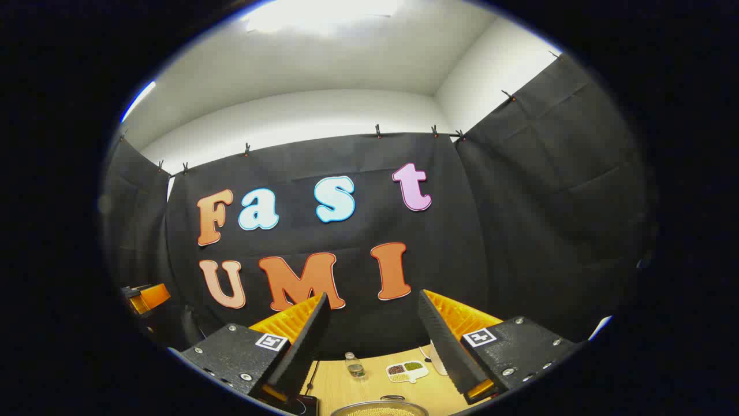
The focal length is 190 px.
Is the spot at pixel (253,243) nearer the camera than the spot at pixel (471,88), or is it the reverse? the spot at pixel (253,243)
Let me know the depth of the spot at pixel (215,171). roughly 75.0 centimeters
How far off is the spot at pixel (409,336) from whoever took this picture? roughly 70.2 centimeters
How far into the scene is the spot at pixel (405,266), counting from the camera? roughly 80.1 centimeters
